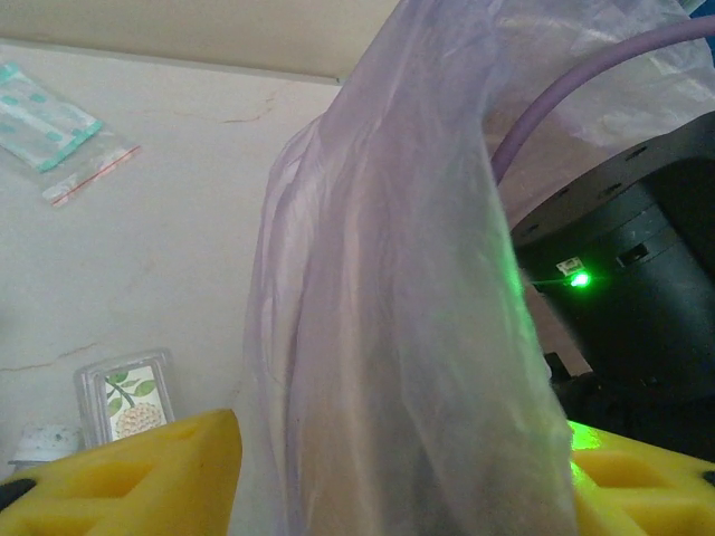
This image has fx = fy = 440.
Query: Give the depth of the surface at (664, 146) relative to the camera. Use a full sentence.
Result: From the viewpoint of this photo, the surface at (664, 146) is 0.116 meters away.
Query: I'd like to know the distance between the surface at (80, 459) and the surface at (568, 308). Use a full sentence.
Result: The direct distance between the surface at (80, 459) and the surface at (568, 308) works out to 0.124 meters.
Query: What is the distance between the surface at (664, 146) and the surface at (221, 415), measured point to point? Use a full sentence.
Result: A straight line from the surface at (664, 146) to the surface at (221, 415) would be 0.128 meters long.
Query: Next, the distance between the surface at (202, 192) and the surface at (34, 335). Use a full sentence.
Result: A straight line from the surface at (202, 192) to the surface at (34, 335) would be 0.172 meters long.
